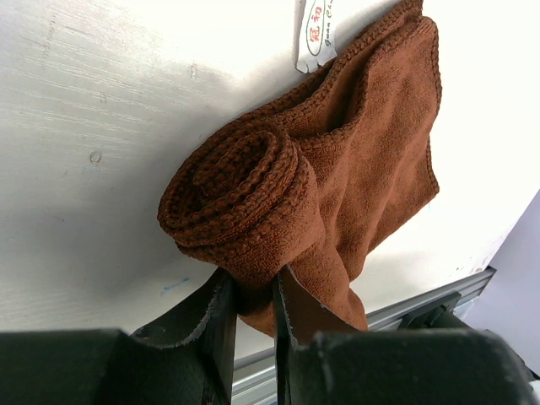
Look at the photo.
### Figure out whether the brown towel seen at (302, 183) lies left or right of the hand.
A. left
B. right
B. right

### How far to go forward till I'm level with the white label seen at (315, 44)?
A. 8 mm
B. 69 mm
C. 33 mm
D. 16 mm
B. 69 mm

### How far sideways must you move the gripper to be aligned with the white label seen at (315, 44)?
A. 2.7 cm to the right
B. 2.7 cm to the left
A. 2.7 cm to the right

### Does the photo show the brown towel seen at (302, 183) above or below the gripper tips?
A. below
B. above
B. above

